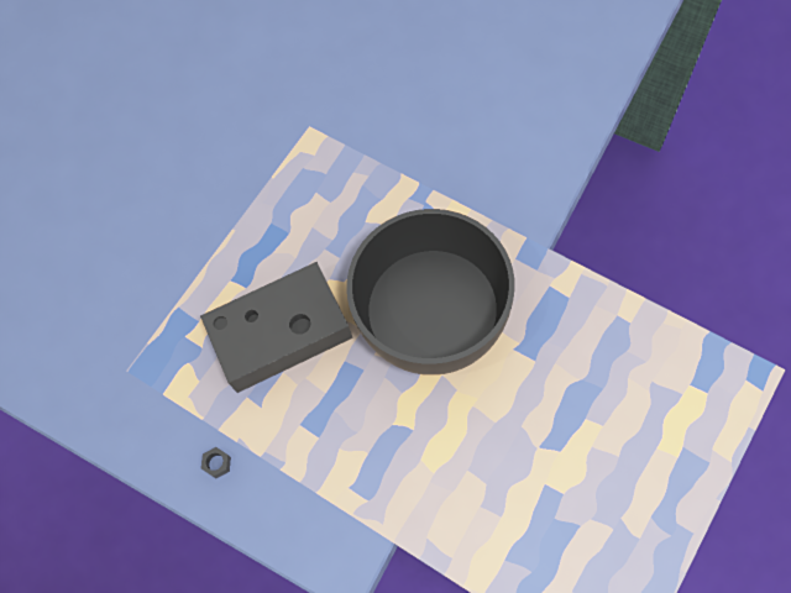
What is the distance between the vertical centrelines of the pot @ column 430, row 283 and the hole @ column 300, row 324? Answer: 10.2 centimeters
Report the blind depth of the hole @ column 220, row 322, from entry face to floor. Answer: 0.4 centimeters
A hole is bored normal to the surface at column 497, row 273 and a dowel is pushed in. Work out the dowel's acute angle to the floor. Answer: 9°
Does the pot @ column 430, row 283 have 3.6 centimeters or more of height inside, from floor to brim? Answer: Yes
